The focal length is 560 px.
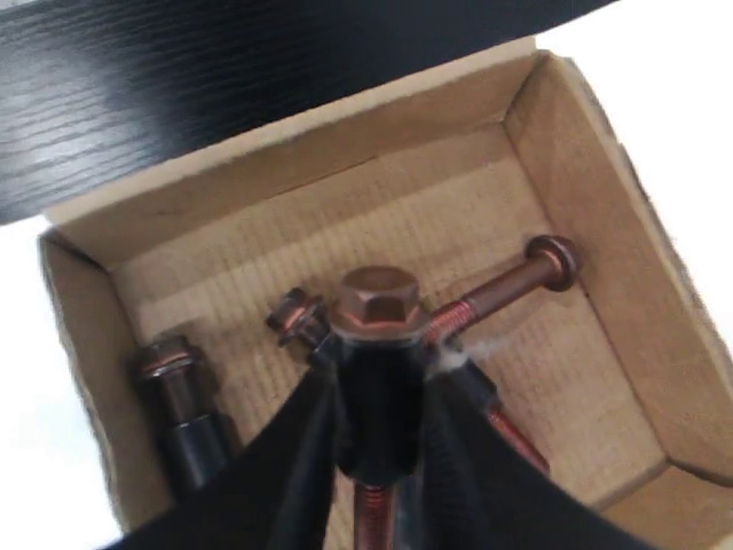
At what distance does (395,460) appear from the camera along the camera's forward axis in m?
0.105

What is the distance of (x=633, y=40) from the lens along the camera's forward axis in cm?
22.6

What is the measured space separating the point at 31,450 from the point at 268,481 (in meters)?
0.128

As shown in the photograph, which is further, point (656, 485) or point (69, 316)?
point (656, 485)

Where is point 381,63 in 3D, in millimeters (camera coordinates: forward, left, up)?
(210, -5, 69)

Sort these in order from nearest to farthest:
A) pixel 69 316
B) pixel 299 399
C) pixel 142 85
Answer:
pixel 299 399 < pixel 69 316 < pixel 142 85

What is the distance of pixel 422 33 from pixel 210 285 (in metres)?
0.122

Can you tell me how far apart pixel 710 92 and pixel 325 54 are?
153mm

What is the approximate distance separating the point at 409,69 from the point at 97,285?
130 mm

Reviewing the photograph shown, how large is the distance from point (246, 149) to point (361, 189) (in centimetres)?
5.3

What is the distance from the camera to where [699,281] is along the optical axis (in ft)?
0.694

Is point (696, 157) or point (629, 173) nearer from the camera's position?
point (629, 173)

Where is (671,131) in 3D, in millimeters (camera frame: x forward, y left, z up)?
(221, -118, 46)

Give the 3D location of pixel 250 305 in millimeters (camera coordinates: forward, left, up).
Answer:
(185, 38, -18)

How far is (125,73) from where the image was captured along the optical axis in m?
0.197

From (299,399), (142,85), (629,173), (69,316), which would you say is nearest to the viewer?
(299,399)

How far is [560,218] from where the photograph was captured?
19.9cm

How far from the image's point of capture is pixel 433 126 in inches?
7.55

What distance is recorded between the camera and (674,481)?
0.596 feet

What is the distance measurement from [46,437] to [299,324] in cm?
8.3

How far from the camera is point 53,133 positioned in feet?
0.620

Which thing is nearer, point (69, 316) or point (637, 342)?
point (69, 316)

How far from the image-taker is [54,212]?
0.147 meters
